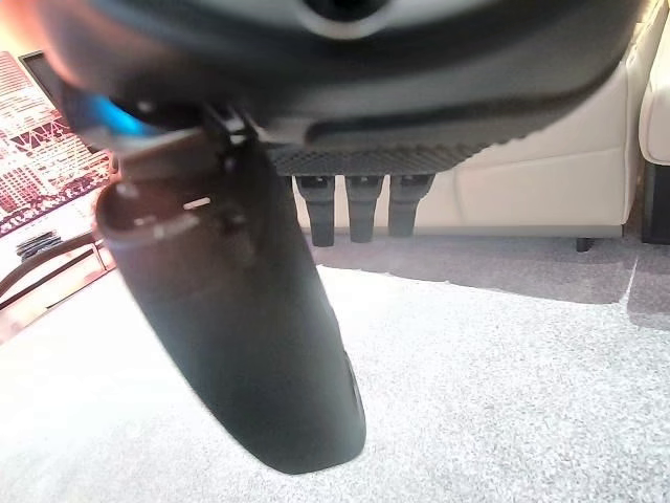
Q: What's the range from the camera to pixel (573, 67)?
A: ~0.048 metres
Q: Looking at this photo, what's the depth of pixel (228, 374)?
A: ~0.069 metres
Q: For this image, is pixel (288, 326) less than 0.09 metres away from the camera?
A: yes
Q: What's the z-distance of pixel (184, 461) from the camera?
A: ~0.621 metres
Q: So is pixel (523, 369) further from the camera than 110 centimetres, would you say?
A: no
